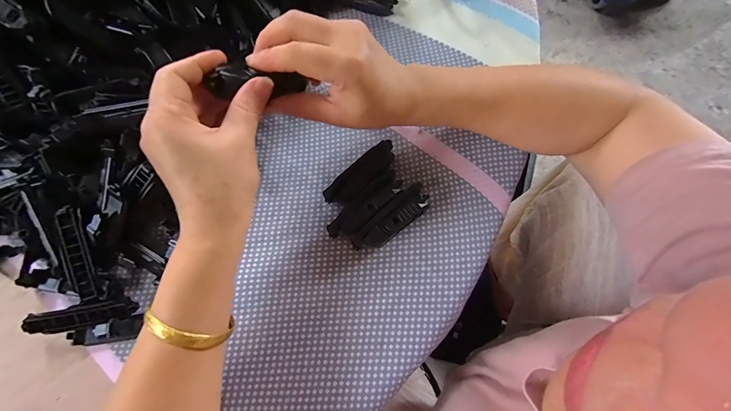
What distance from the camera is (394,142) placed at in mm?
320

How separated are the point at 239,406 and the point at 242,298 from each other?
3.21 inches

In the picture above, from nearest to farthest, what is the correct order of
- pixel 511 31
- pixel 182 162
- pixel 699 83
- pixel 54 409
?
pixel 182 162, pixel 54 409, pixel 511 31, pixel 699 83

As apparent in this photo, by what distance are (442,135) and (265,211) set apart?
0.184 metres

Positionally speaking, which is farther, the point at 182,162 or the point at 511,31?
the point at 511,31

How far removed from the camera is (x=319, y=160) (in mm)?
316

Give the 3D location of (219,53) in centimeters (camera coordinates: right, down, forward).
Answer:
(-9.8, -10.3, 22.0)

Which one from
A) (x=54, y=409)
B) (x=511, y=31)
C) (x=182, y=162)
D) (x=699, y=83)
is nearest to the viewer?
(x=182, y=162)

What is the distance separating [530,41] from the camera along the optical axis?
35.7 cm

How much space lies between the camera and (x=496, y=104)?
272 millimetres

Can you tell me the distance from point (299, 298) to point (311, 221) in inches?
2.65

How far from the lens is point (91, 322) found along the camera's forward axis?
259 millimetres

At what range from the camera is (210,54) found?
215 mm

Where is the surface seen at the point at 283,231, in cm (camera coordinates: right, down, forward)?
(-7.4, 2.3, 29.3)

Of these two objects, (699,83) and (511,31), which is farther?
(699,83)

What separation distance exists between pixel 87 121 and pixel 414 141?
10.85 inches

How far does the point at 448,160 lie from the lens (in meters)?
0.313

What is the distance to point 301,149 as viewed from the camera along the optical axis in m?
0.320

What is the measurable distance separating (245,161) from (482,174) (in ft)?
0.700

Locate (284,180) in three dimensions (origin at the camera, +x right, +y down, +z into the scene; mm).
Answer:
(-77, -23, 310)

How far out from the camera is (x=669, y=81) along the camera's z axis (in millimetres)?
1307

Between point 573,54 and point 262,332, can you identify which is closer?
point 262,332

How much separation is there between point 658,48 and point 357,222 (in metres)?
1.785
